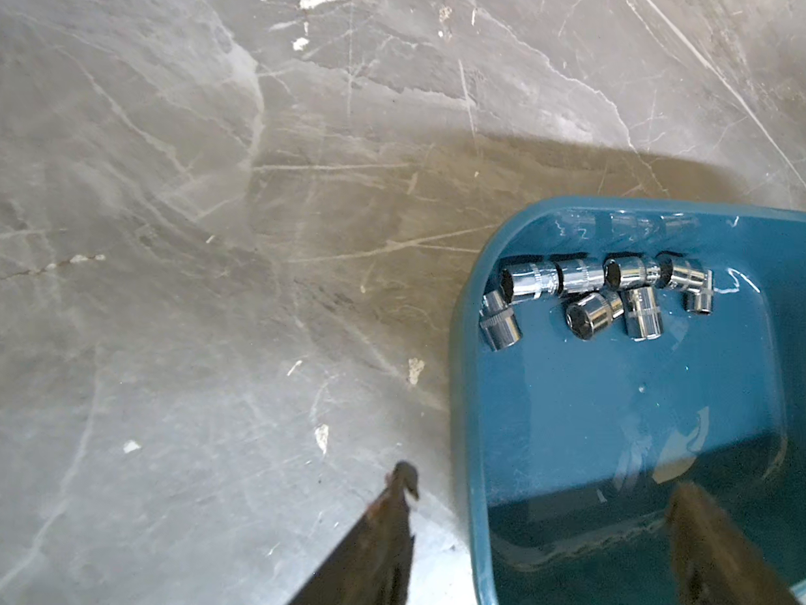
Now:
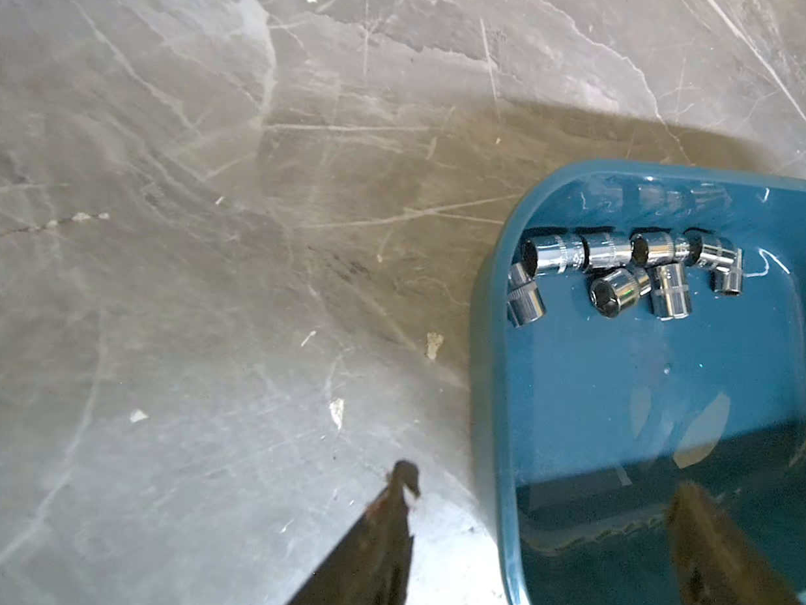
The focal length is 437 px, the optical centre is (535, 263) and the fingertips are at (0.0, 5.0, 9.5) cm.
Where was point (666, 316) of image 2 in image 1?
[639, 337]
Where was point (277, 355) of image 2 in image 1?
[264, 385]
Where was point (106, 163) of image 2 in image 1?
[103, 208]
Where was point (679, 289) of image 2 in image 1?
[651, 311]
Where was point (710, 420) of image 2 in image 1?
[685, 436]
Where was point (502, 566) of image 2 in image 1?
[475, 583]
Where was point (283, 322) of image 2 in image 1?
[270, 353]
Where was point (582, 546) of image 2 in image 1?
[559, 561]
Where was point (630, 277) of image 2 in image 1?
[603, 301]
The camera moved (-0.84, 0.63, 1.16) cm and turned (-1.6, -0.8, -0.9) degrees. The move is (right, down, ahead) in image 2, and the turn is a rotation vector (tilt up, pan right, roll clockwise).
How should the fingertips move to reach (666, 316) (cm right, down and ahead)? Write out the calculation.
Same point in image 1: (639, 337)
Lens distortion: small
Without the rotation = (639, 337) rotated by (1.6, 0.8, 0.9) degrees = (644, 326)
Parallax in x = 644 − 666 = -22 px
Pixels from centre = 644 − 535 = 109 px
Depth = (focal length × move right − pixels from centre × move ahead) / parallax = (437 × (-0.84) − 109 × 1.16) / (-22) = (-367.08 − 126.44) / (-22) = -493.52 / (-22) = 22.4 cm
Right of the camera = (x − centre x) × depth / focal length = (666 − 535) × 22.4 / 437 = 6.7 cm
Down from the camera = (y − centre y) × depth / focal length = (316 − 263) × 22.4 / 437 = 2.7 cm
Offset = (right, down, depth) − fingertips = (6.7, 2.7, 22.4) − (0.0, 5.0, 9.5) = (6.7, -2.3, 12.9) cm
Between the fingers? no
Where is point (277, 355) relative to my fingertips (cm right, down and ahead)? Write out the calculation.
Same point in image 1: (264, 385)
Lens distortion: small, but non-square pixels can throw off triangulation
Depth by eye ≈ 16.2 cm
Right of the camera ≈ -9.6 cm
Down from the camera ≈ 3.2 cm
Offset = (right, down, depth) − fingertips = (-9.6, 3.2, 16.2) − (0.0, 5.0, 9.5) = (-9.6, -1.8, 6.7) cm
Between the fingers? no
